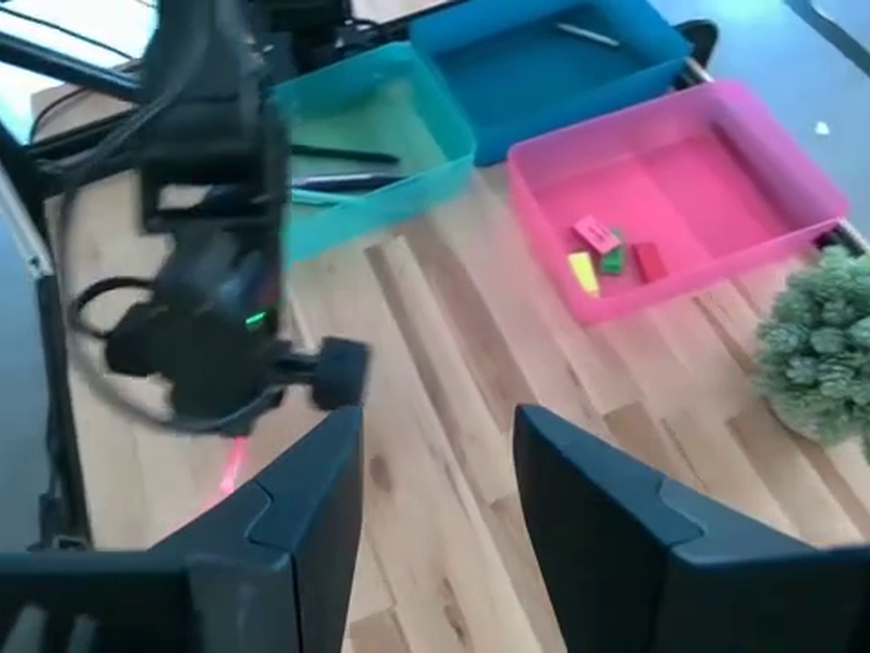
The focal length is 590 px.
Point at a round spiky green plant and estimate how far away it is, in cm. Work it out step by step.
Position in the image: (860, 341)
Edge pixels: (858, 258), (858, 436)
Apparent span = 436 - 258 = 178 px
Physical span ≈ 12.8 cm
Distance = focal length · physical span / apparent span = 590 · 12.8 / 178 = 42.4 cm
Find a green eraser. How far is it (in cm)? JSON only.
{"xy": [615, 260], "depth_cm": 57.3}
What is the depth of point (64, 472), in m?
0.53
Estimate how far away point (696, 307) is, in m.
0.55
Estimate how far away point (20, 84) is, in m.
0.76
